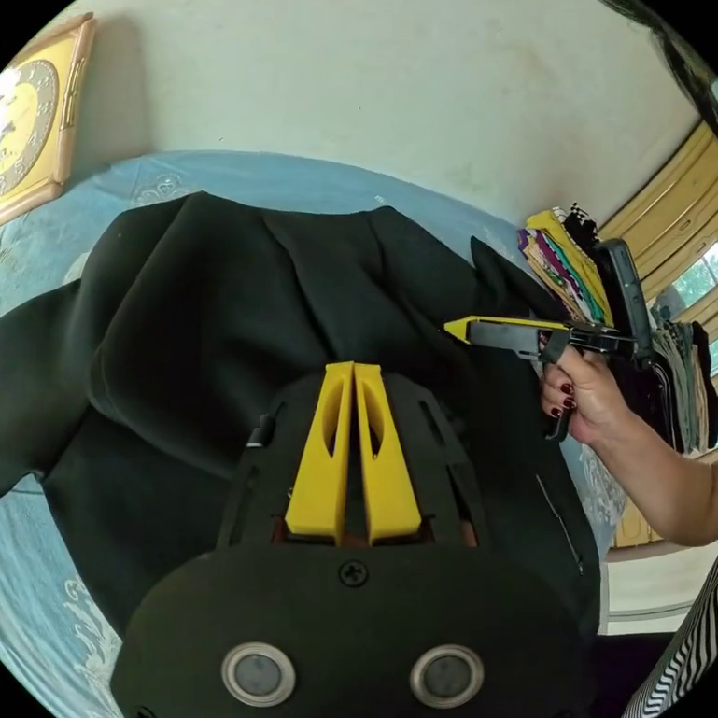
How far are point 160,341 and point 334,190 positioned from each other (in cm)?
41.3

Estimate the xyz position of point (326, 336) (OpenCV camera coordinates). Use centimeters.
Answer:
(-2.9, -2.0, 23.1)

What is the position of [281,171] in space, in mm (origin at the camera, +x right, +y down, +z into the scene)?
(-142, -356, 415)

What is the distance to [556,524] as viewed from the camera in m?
0.242

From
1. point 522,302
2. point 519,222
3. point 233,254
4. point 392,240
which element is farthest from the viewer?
point 519,222

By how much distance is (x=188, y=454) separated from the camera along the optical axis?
6.20 inches

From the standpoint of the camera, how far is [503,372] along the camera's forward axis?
32.1 centimetres

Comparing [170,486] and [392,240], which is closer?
[170,486]

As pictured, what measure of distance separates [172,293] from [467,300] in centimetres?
36.2

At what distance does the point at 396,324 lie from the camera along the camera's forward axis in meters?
0.254

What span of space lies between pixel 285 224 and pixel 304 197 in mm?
191

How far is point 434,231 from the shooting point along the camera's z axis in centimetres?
49.2

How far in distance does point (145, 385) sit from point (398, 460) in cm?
17.9

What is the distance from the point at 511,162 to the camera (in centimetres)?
59.5

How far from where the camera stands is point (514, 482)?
0.257 m

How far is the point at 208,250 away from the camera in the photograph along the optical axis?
211mm

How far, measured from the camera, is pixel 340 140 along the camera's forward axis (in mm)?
461

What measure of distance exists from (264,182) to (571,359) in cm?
50.0

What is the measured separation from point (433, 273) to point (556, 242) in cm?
53.3

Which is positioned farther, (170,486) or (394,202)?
(394,202)

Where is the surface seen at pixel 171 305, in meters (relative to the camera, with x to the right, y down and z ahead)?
(-0.150, -0.045, 0.179)

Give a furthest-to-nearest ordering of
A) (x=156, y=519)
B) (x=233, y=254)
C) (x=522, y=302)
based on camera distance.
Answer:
(x=522, y=302) → (x=233, y=254) → (x=156, y=519)

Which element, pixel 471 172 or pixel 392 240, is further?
pixel 471 172
